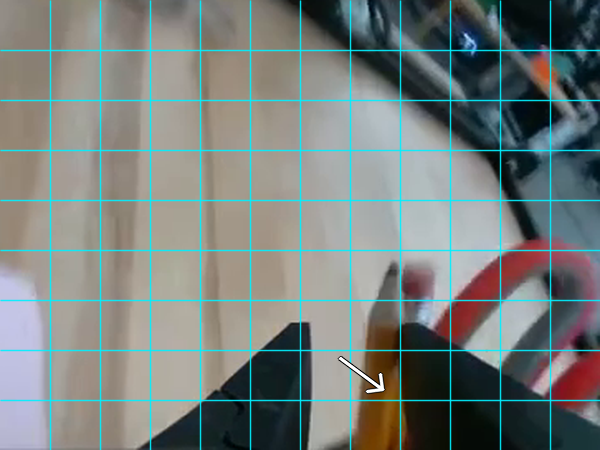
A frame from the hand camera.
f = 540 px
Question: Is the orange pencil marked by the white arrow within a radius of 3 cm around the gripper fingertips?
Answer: yes

